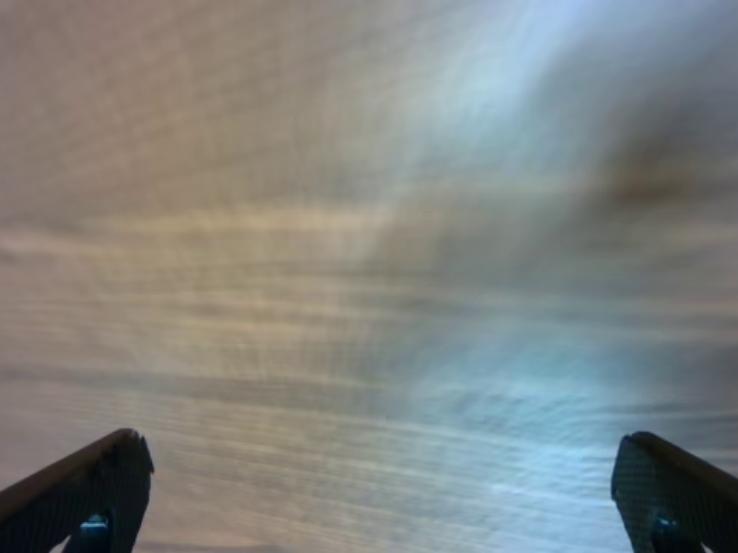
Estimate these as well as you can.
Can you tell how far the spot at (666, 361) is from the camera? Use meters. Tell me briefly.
From the viewpoint of this photo, the spot at (666, 361) is 0.145 m away.
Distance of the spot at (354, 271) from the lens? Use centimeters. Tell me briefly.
Seen from the camera, the spot at (354, 271) lies at a depth of 17.5 cm.
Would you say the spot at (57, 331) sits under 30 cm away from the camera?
yes
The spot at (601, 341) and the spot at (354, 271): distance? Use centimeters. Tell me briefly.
The spot at (354, 271) lies at a distance from the spot at (601, 341) of about 8.3 cm.
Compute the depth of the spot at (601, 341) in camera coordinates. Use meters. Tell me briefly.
The spot at (601, 341) has a depth from the camera of 0.150 m.
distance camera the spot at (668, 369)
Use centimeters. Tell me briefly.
Seen from the camera, the spot at (668, 369) lies at a depth of 14.5 cm.
